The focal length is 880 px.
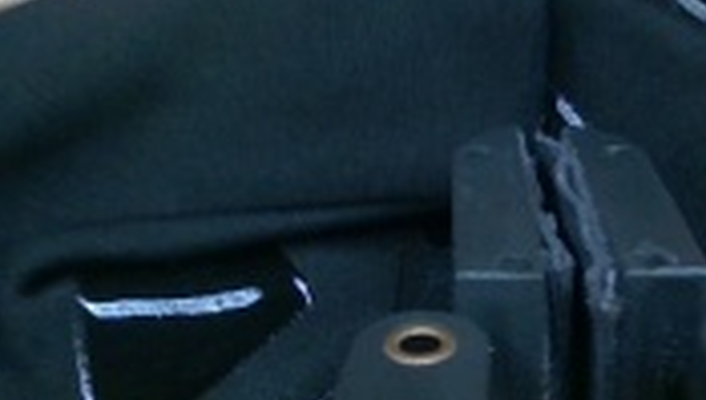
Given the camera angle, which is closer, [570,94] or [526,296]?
[526,296]

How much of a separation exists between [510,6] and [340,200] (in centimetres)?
4.2

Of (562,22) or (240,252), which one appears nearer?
(240,252)

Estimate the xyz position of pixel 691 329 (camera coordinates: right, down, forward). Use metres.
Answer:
(0.029, 0.011, 0.073)

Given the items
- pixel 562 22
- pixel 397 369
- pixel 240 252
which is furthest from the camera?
pixel 562 22

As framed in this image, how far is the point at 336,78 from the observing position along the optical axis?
11.8cm

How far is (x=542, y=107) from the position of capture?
120 mm

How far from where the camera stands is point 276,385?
96 mm

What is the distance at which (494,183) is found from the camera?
91 millimetres

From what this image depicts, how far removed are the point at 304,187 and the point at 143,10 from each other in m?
0.034

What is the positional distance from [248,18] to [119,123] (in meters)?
0.023

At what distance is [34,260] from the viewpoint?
104mm

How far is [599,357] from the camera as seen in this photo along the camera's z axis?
0.076m

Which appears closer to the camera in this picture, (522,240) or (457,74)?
(522,240)

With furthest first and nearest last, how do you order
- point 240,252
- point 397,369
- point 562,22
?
point 562,22 > point 240,252 > point 397,369

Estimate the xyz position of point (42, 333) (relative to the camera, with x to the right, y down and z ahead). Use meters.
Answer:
(-0.034, 0.014, 0.103)

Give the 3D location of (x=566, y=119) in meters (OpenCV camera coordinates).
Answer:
(0.030, -0.011, 0.119)

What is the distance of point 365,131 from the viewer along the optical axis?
0.377 ft

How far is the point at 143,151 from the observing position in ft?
0.356

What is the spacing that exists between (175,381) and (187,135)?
0.029 metres

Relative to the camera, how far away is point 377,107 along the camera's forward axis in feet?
0.385
